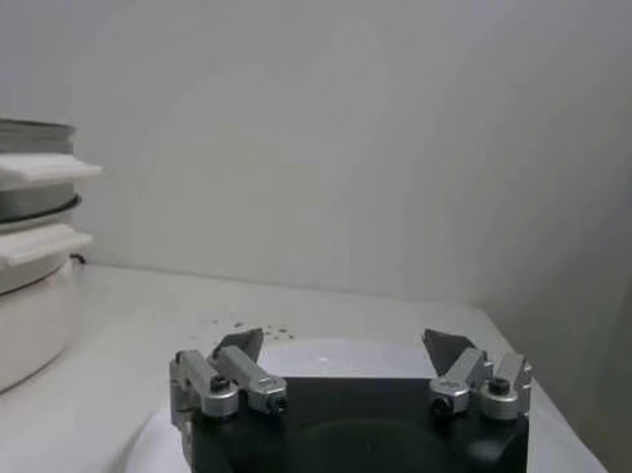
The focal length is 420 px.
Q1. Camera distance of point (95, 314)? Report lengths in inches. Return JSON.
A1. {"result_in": 20.4}

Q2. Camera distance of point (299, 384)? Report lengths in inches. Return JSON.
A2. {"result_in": 6.5}

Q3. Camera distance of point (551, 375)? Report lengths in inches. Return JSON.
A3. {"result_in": 25.5}

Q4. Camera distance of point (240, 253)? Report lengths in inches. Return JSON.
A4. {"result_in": 25.8}

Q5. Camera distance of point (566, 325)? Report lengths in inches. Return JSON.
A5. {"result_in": 24.6}

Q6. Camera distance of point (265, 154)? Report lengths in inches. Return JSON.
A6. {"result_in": 24.2}

